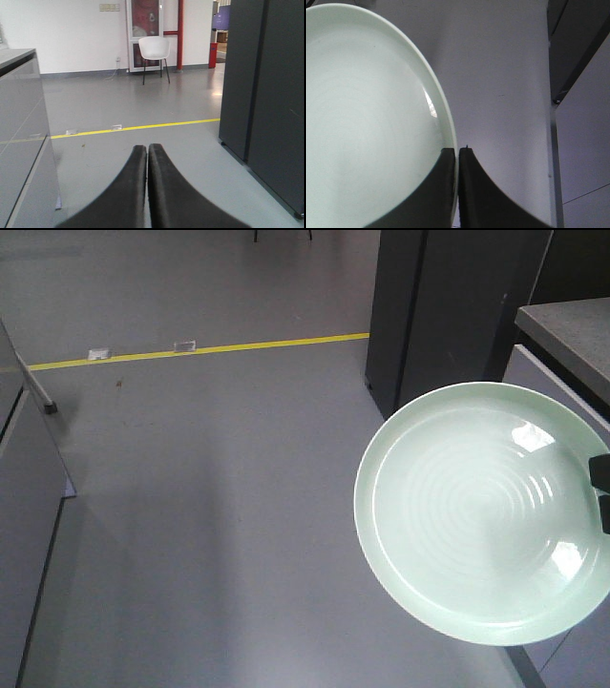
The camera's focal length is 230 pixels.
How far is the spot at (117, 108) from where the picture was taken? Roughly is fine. 9 ft, roughly.
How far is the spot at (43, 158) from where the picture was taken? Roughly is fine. 3 ft, roughly.
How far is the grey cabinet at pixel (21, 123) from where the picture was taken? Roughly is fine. 3 ft, roughly.
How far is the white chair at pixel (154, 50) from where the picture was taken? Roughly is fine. 13 ft, roughly.
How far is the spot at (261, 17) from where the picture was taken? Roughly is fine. 4 ft, roughly.
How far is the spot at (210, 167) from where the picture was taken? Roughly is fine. 6 ft, roughly.
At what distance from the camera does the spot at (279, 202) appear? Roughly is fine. About 4 ft from the camera.
